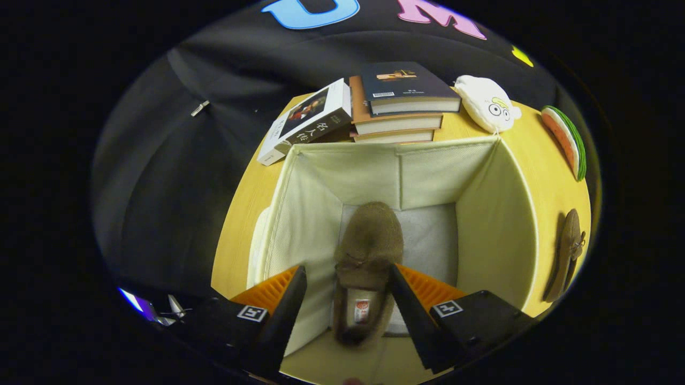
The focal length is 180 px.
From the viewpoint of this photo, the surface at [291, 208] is sixteen centimetres away.
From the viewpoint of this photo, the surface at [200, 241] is fifty-five centimetres away.
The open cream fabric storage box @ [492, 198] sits thirteen centimetres from the camera.
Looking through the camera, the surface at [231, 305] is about six centimetres away.
